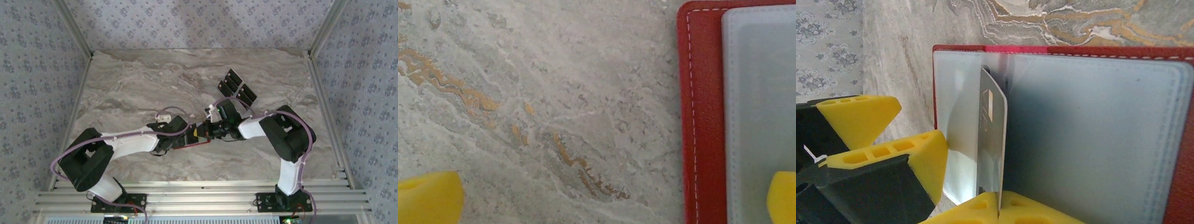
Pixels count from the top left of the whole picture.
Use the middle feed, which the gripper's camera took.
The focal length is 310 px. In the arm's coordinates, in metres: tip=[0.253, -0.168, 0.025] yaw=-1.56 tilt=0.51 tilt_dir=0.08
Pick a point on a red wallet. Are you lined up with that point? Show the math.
Red wallet: at (701, 143)
Spot straight below the gripper: (616, 178)
Offset right in the image ≈ 0.027 m
Offset up in the image ≈ 0.013 m
Image right, in the arm's axes = (cos(yaw), sin(yaw)) = (cos(-1.56), sin(-1.56)) = (0.011, -1.000)
Image up, in the arm's axes = (-sin(yaw), cos(yaw)) = (1.000, 0.011)
Move = offset right × image right + offset up × image up = 0.027 × (0.011, -1.000) + 0.013 × (1.000, 0.011) = (0.013, -0.027) m
Goal = tip + move = (0.253, -0.168) + (0.013, -0.027) = (0.266, -0.195) m
Distance to move = √(0.013² + (-0.027)²) = 0.030 m
Lined up (within 0.02 m)? 0.030 ≥ 0.02, so no
